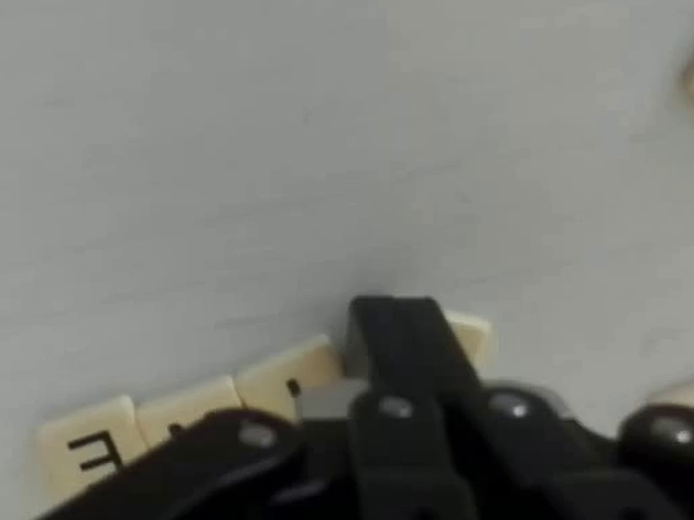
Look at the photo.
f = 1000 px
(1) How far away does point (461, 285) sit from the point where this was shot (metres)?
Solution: 0.175
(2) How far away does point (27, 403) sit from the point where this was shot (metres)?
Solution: 0.174
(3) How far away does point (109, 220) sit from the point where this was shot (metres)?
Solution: 0.163
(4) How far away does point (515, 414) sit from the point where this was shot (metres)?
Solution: 0.130
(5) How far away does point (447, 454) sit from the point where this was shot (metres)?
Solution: 0.121
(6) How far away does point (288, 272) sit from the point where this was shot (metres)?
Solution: 0.171
